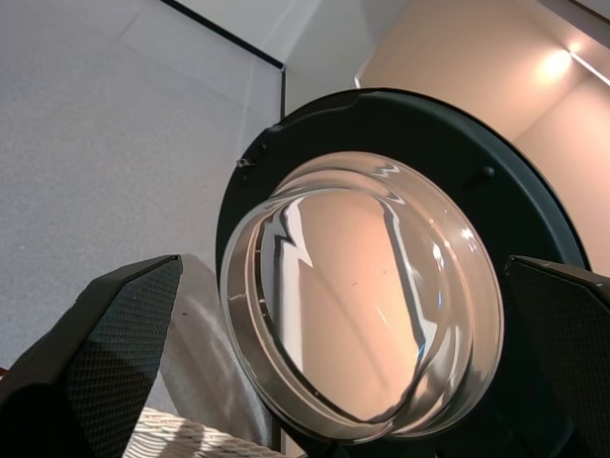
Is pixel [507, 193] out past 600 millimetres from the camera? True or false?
False.
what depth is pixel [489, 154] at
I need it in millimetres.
293
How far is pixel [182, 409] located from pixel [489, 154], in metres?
0.576
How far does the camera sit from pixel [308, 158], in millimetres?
402
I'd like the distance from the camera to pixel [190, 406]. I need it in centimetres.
61.6
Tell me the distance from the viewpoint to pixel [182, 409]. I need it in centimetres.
61.0
